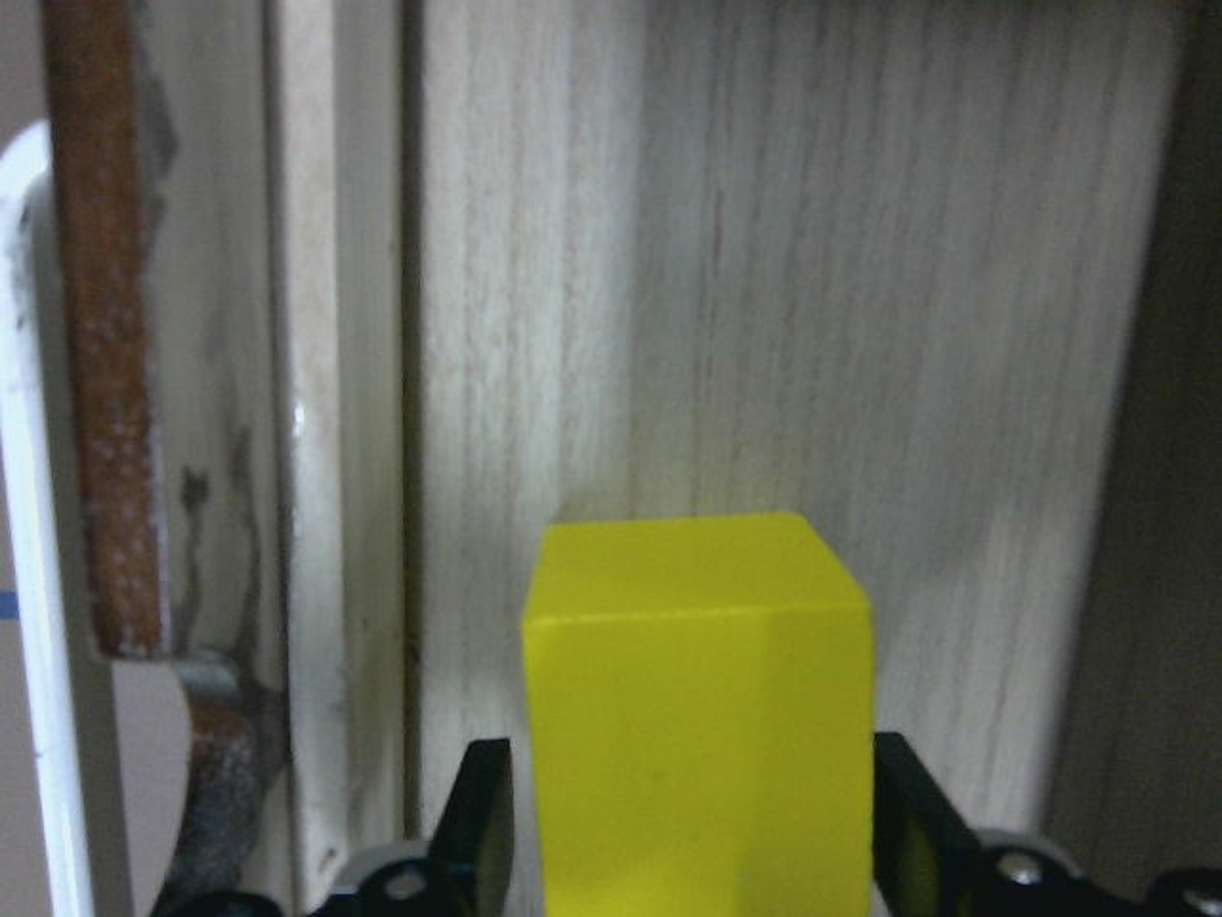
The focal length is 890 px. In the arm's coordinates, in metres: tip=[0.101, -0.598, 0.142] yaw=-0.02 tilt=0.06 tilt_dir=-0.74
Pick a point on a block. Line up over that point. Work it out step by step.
Block: pixel (697, 709)
Spot straight below the gripper: (684, 779)
Offset right in the picture ≈ -0.002 m
Offset up in the picture ≈ 0.028 m
Picture right, in the arm's axes = (cos(yaw), sin(yaw)) = (cos(-0.02), sin(-0.02)) = (1.000, -0.020)
Picture up, in the arm's axes = (-sin(yaw), cos(yaw)) = (0.020, 1.000)
Move = offset right * picture right + offset up * picture up = -0.002 * (1.000, -0.020) + 0.028 * (0.020, 1.000) = (-0.001, 0.028) m
Goal = tip + move = (0.101, -0.598) + (-0.001, 0.028) = (0.100, -0.570) m
Length of the move = sqrt((-0.001)^2 + 0.028^2) = 0.028 m
Lined up before the move (within 0.02 m)? 0.028 >= 0.02, so no
